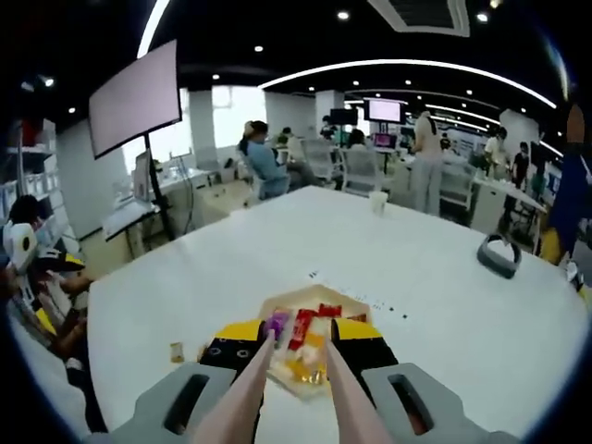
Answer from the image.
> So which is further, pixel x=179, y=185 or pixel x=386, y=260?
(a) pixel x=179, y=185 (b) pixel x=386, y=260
(a) pixel x=179, y=185
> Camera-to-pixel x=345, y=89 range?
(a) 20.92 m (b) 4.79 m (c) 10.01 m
(b) 4.79 m
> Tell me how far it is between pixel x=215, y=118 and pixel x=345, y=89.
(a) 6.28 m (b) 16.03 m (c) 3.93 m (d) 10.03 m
(c) 3.93 m
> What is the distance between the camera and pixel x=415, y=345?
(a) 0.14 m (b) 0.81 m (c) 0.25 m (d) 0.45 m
(c) 0.25 m
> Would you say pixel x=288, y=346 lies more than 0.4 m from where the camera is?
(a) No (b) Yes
(a) No
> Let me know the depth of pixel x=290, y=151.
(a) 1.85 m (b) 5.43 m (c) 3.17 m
(c) 3.17 m
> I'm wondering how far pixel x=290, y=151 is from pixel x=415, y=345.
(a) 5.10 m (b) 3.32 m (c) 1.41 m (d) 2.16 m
(b) 3.32 m
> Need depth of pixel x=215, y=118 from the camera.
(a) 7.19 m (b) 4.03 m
(b) 4.03 m
